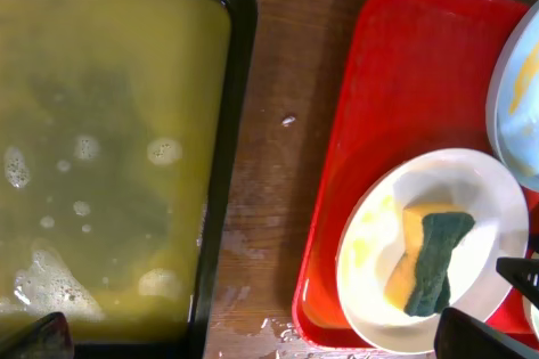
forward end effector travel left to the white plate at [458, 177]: 22.2 centimetres
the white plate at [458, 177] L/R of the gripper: Right
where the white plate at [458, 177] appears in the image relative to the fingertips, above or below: Above
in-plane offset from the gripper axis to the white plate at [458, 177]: Right 17.4 centimetres, down 4.9 centimetres
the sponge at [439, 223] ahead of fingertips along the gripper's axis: 18.4 centimetres
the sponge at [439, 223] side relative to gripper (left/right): Right
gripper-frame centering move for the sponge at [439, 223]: Right 14.6 centimetres, down 7.3 centimetres
